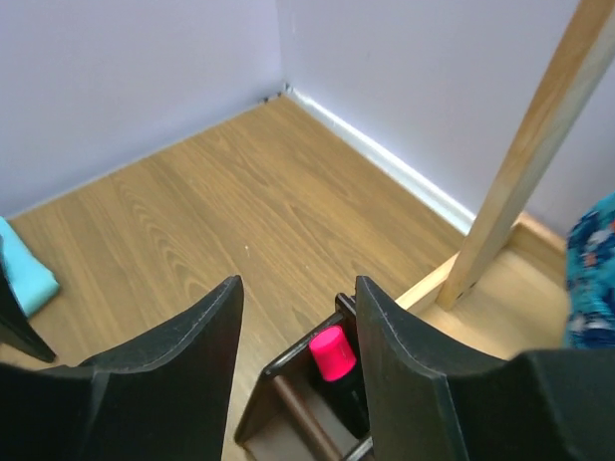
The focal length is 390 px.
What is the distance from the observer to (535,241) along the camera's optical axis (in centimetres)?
43.6

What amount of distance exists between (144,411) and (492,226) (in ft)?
0.986

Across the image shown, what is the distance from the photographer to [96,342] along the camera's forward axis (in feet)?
1.407

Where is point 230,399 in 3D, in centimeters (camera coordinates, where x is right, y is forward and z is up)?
(-7.6, 38.4, -16.7)

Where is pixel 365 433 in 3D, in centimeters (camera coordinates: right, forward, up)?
(4.6, 30.8, -16.2)

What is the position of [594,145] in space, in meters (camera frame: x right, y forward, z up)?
(0.266, 0.355, 0.079)

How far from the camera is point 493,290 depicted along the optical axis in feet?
1.442

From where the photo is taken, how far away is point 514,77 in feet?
1.265

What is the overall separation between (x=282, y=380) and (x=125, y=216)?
14.99 inches

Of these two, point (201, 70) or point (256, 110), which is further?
point (256, 110)

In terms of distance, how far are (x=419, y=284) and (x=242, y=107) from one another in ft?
1.638

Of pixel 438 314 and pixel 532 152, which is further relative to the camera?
pixel 438 314

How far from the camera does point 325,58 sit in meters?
0.618

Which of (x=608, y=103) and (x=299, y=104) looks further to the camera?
(x=299, y=104)

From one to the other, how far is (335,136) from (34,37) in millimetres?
416

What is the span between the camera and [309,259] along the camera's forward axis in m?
0.484

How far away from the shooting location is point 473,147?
0.471m

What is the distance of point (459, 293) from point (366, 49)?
1.149 feet

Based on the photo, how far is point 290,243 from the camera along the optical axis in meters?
0.500

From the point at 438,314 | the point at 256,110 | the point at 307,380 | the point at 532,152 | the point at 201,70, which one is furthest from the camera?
the point at 256,110

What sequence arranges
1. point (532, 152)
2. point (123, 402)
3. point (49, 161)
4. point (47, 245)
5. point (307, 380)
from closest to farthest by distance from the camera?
point (123, 402)
point (532, 152)
point (307, 380)
point (47, 245)
point (49, 161)

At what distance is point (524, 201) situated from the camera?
31.1 cm

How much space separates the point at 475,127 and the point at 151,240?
428 millimetres
